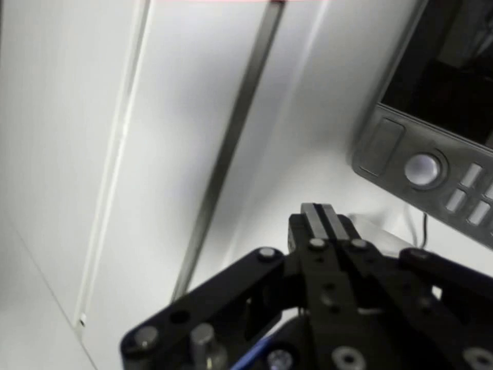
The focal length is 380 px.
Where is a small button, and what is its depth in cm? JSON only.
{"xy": [481, 208], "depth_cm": 34.3}
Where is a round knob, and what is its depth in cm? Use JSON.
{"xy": [422, 166], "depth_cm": 37.2}
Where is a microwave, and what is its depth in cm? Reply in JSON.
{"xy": [470, 147], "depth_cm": 34.7}
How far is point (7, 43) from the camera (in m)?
0.684
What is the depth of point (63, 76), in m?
0.544
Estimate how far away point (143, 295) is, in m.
0.452
